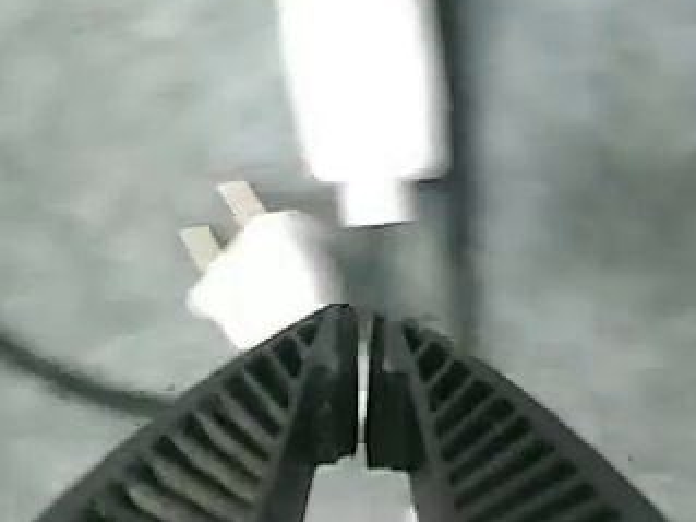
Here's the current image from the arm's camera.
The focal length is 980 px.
Compared with point 284,359, is point 31,217 closer to the camera?
1: No
2: Yes
1
Say whether point 291,411 is located less than 5 centimetres from the camera that shot this.
1: No
2: Yes
1
Not the pixel distance, the real one: how far is point 31,217 from point 389,457?
1: 7.1 centimetres
2: 11.2 centimetres
3: 17.7 centimetres
2
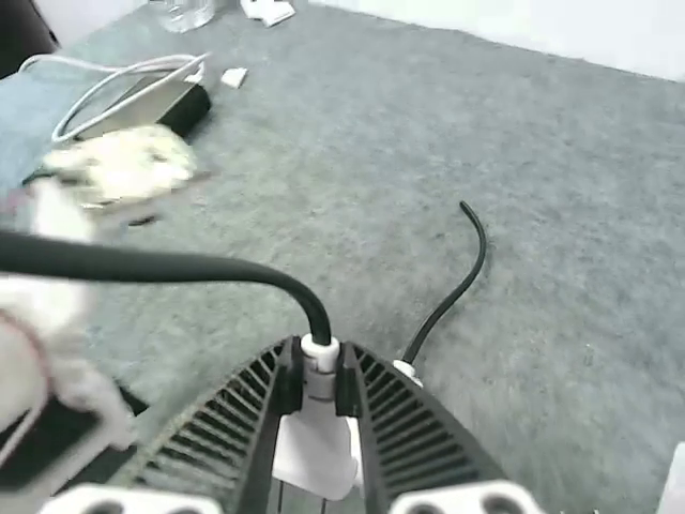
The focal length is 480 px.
Compared with point 475,241, is point 224,51 closer to the camera?
1: No
2: Yes
1
Say whether point 648,133 is located less than 20 centimetres from the camera that shot this.
1: Yes
2: No
2
Not the pixel distance, the real one: how far is point 267,48 from point 475,241?
1: 5.3 centimetres
2: 17.5 centimetres
3: 9.6 centimetres
4: 31.6 centimetres
4
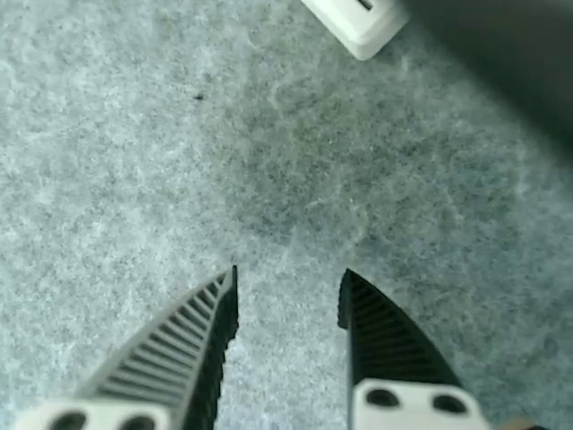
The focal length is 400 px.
Compared with point 41,74, is point 463,201 closer to the camera?
1: Yes
2: No
1
Say whether point 86,279 is located less than 30 centimetres from the camera that shot this.
1: No
2: Yes
2
Not the pixel distance, the real one: how far is point 463,201 from point 41,74?
1: 53.6 centimetres
2: 15.9 centimetres
3: 29.2 centimetres
2
